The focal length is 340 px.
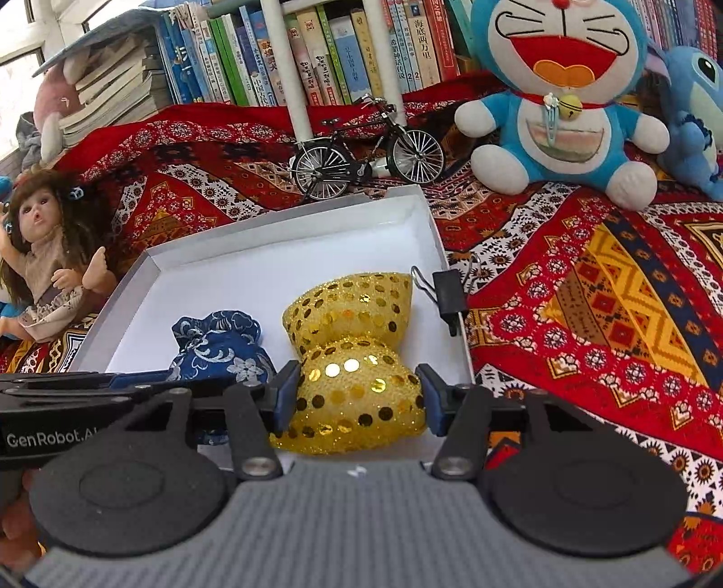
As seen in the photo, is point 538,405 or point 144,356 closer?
point 538,405

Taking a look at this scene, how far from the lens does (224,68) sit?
13.04 inches

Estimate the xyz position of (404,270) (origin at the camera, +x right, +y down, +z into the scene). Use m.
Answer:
(0.033, -0.013, 0.241)

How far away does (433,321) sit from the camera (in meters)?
0.19

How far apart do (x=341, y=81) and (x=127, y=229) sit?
0.36 metres

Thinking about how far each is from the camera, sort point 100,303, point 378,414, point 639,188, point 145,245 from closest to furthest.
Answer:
point 378,414 < point 639,188 < point 100,303 < point 145,245

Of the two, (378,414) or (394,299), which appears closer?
(378,414)

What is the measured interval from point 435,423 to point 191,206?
16.20 inches

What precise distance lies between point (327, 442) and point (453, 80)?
14.66 inches

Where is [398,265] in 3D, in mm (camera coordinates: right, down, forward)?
(30, -18, 246)

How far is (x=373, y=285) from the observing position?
0.19 meters

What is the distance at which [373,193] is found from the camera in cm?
28.5

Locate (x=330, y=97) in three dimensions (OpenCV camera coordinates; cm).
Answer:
(-3.4, -23.7, 37.0)

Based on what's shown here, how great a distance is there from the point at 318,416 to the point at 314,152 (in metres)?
0.31

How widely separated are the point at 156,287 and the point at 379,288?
0.26 meters

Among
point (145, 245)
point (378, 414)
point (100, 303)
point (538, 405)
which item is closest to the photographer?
point (538, 405)

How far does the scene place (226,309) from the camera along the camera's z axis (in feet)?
0.85

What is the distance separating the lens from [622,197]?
237 millimetres

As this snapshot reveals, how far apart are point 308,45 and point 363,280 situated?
1.051 feet

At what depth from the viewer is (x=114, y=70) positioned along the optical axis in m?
0.29

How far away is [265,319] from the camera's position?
0.24 metres

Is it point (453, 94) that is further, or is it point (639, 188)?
point (453, 94)

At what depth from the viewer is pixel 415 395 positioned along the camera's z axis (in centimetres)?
11.9
